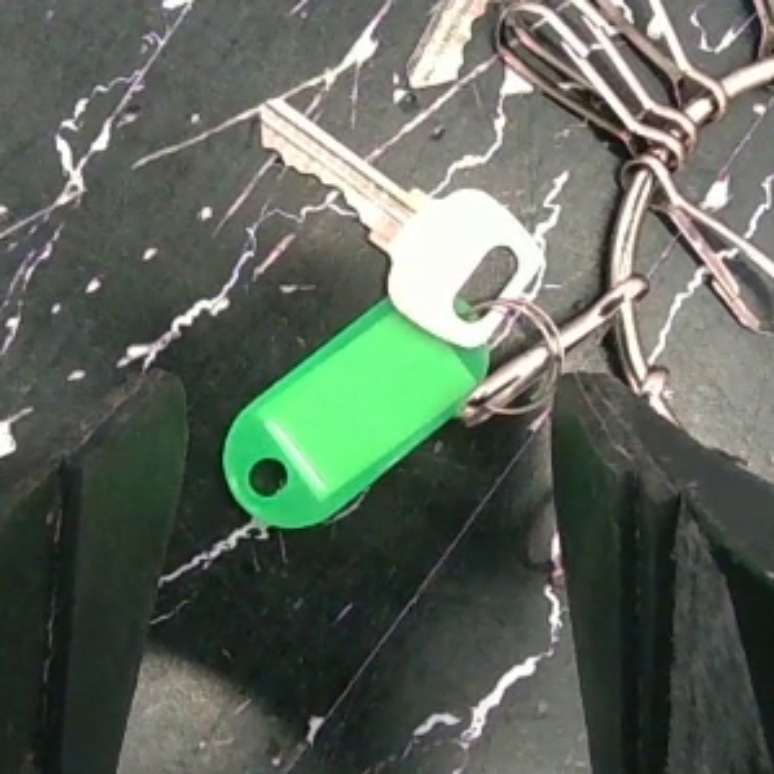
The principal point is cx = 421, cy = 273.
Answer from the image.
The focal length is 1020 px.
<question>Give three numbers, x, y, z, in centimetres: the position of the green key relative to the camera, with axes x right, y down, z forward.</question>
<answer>[-1.7, 2.7, 16.2]</answer>
